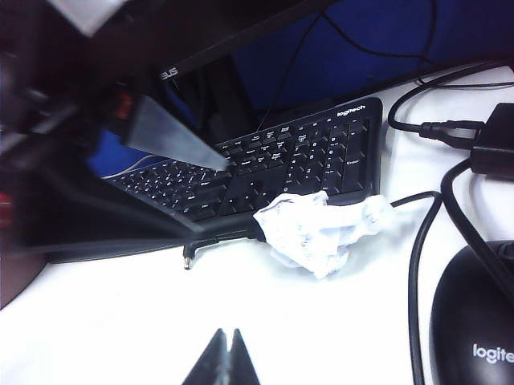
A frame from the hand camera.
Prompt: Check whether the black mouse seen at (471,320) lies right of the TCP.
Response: Yes

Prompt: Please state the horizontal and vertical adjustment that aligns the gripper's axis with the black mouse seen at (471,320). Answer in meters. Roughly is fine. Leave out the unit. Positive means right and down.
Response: [0.09, 0.04]

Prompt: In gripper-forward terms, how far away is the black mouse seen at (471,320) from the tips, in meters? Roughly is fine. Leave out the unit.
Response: 0.04

